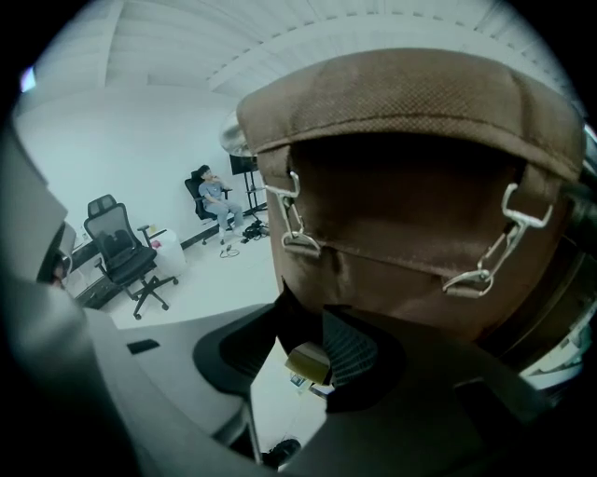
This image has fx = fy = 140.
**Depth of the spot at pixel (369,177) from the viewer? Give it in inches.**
2.6 in

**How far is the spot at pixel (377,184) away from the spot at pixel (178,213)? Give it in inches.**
117.1 in

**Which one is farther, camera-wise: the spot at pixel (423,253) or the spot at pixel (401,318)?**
the spot at pixel (401,318)

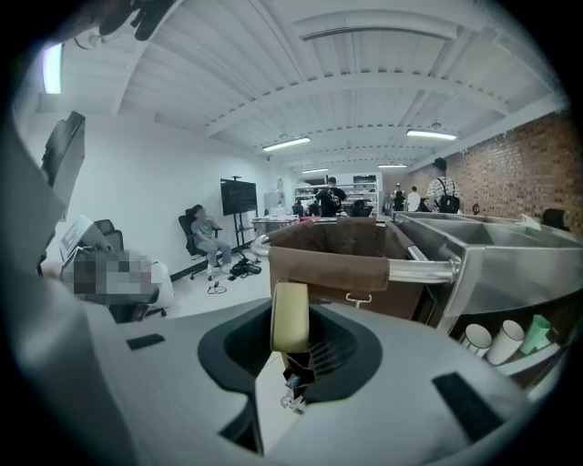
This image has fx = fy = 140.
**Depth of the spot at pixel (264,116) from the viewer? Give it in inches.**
93.4 in

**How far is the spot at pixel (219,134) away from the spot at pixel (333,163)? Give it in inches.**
149.0 in

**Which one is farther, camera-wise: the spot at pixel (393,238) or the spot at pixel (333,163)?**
the spot at pixel (333,163)

